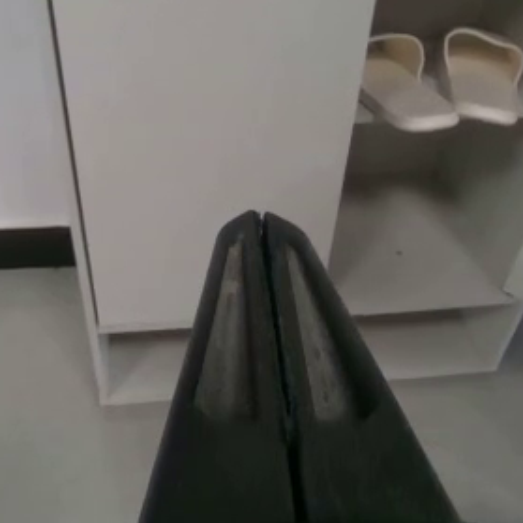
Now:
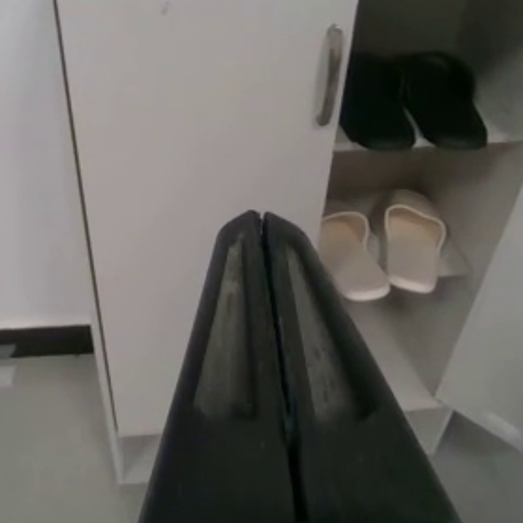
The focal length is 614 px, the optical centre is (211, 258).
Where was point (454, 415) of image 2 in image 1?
[521, 336]
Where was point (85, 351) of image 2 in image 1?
[65, 263]
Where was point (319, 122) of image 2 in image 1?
out of view
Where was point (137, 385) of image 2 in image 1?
[125, 257]
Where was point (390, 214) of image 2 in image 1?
[450, 44]
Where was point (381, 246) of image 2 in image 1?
[440, 83]
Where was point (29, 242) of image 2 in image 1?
out of view
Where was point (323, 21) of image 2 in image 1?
out of view
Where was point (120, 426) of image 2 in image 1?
[104, 320]
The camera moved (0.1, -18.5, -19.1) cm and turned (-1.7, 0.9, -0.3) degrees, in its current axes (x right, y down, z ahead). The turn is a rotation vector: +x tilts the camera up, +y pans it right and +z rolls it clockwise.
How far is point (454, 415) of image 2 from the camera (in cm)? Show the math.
Same point in image 1: (521, 336)
Lens distortion: small
Corrected for the turn = (521, 336) rotated by (1.7, -0.9, 0.3) degrees = (508, 319)
Parallax in y = 319 - 415 = -96 px
Pixels from centre = 319 - 258 = 61 px
Depth = (focal length · move down - pixels from centre · move ahead) / parallax = (614 · (-18.5) - 61 · (-19.1)) / (-96) = (-11359 - (-1165.1)) / (-96) = -10193.9 / (-96) = 106.2 cm
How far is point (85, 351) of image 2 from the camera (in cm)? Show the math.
Same point in image 1: (65, 263)
Lens distortion: small
Corrected for the turn = (65, 263) rotated by (1.7, -0.9, 0.3) degrees = (55, 244)
Parallax in y = 244 - 351 = -107 px
Pixels from centre = 244 - 258 = -14 px
Depth = (focal length · move down - pixels from centre · move ahead) / parallax = (614 · (-18.5) - (-14) · (-19.1)) / (-107) = (-11359 - 267.4) / (-107) = -11626.4 / (-107) = 108.7 cm
